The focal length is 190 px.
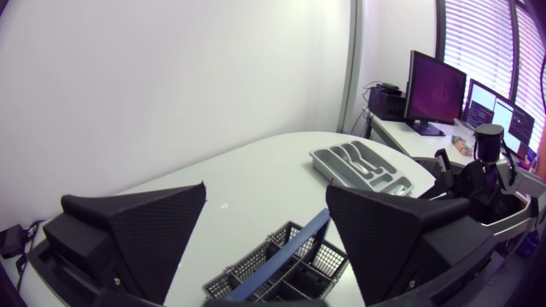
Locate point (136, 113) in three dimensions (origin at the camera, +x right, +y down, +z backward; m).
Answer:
(-0.418, -0.083, -0.529)

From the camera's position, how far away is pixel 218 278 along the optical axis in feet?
0.81

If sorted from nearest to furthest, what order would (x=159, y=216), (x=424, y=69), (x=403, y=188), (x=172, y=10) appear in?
(x=159, y=216), (x=172, y=10), (x=403, y=188), (x=424, y=69)

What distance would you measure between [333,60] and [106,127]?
126.2cm

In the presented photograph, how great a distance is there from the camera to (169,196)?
0.222 ft

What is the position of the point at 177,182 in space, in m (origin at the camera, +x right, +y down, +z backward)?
(-0.310, 0.152, -0.629)

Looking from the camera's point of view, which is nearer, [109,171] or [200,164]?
[109,171]

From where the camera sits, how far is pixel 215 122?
0.75m

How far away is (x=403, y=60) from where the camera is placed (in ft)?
5.02

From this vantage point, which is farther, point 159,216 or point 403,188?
point 403,188

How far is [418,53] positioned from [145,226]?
1.38 meters

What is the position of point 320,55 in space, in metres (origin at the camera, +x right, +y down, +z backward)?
(0.327, -0.495, -1.039)

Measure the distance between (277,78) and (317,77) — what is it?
339 millimetres

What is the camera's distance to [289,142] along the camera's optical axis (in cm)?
90.2

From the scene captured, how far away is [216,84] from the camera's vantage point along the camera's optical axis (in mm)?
693

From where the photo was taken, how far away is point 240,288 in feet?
0.53

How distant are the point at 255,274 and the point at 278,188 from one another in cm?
44.8

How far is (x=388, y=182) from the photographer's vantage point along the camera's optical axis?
60.1cm

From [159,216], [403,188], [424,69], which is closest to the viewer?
[159,216]

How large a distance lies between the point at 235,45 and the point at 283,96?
37.6 cm

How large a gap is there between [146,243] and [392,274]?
85 millimetres

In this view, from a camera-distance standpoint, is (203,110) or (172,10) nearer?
(172,10)

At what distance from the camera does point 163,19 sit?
46.4cm
